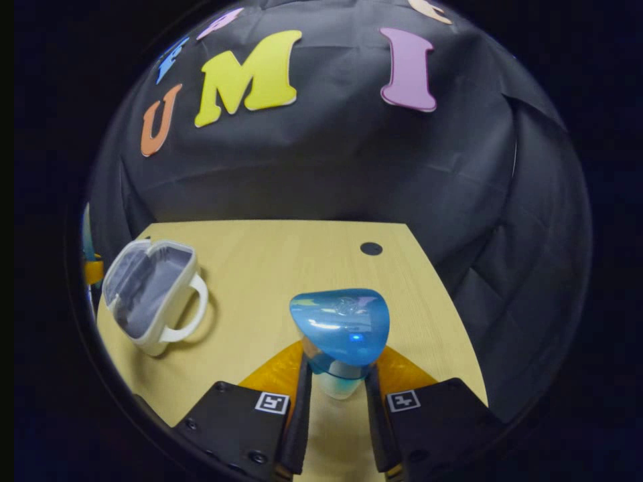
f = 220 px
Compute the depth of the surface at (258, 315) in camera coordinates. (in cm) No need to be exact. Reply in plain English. Relative to the camera, the surface at (258, 315) sits at a depth of 36 cm.
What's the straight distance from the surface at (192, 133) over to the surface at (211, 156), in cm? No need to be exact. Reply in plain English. Measured point to point, the surface at (192, 133) and the surface at (211, 156) are 12 cm apart.
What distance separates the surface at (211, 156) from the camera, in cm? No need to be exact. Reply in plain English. The z-distance from the camera to the surface at (211, 156) is 57 cm.
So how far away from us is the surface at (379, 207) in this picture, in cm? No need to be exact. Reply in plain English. From where the picture was taken, the surface at (379, 207) is about 64 cm away.
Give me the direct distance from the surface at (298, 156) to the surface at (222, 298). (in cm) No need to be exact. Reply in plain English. Straight-line distance, the surface at (298, 156) to the surface at (222, 298): 44 cm.
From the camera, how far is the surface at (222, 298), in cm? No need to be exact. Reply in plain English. The distance from the camera to the surface at (222, 298) is 39 cm.
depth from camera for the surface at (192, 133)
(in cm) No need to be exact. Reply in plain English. The distance from the camera to the surface at (192, 133) is 53 cm.
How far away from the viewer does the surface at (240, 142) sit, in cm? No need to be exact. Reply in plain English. The surface at (240, 142) appears at a camera distance of 54 cm.
